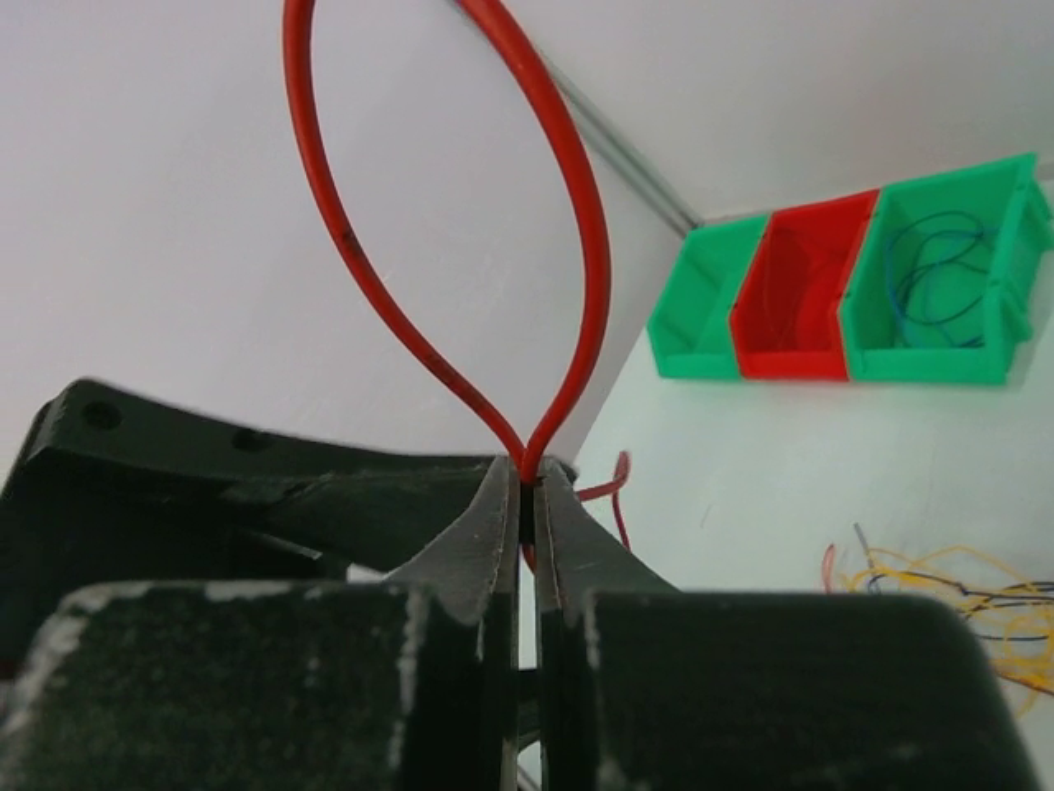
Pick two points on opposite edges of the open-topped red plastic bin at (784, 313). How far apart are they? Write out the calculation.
Physical size ≈ 18.1 cm
Edges: (783, 377), (812, 205)
Apparent size = sqrt((812 - 783)^2 + (377 - 205)^2) = 174 px
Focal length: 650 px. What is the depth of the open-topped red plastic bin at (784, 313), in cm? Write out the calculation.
Depth = focal length * physical size / apparent size = 650 * 18.1 / 174 = 67.6 cm
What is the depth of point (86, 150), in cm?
58.0
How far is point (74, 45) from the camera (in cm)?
56.8
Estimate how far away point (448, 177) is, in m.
0.77
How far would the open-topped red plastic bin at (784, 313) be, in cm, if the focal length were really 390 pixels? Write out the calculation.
Depth = focal length * physical size / apparent size = 390 * 18.1 / 174 = 40.6 cm
